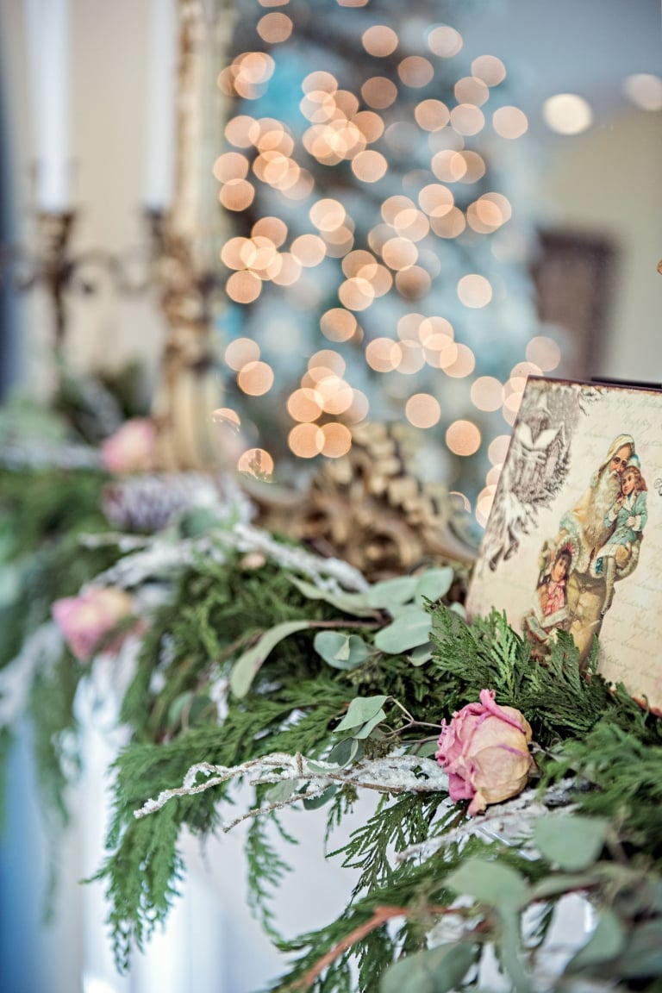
Prompt: In this image, which is closer: the pink rose bud at pixel [485, 752] or the gold ornament at pixel [369, 508]?
Response: The pink rose bud.

Prompt: Planning a pinch grasp on the pink rose bud at pixel [485, 752]: how wide is it?
Response: 0.037 m.

Prompt: How much distance separates the camera from the frosted twig at pixel [313, 776]?
Response: 0.539 m.

